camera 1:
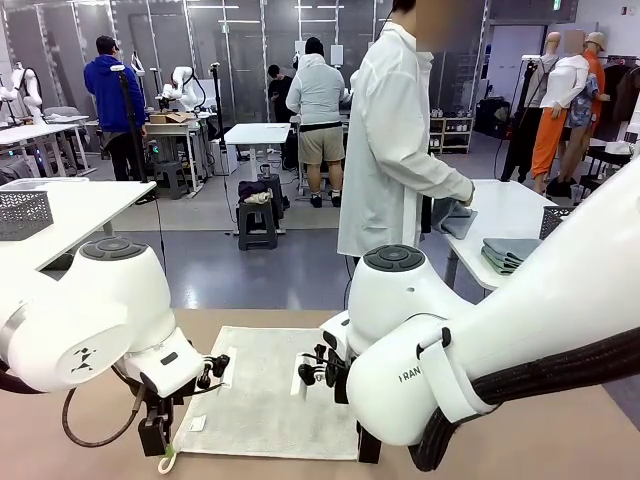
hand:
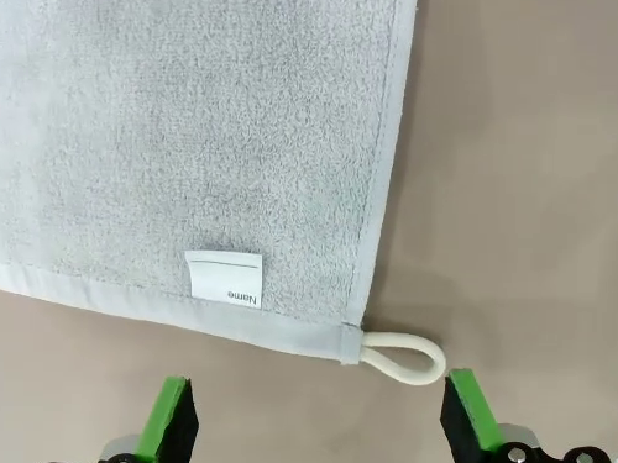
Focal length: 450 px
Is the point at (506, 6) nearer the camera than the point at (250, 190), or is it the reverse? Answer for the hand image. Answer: point at (506, 6)
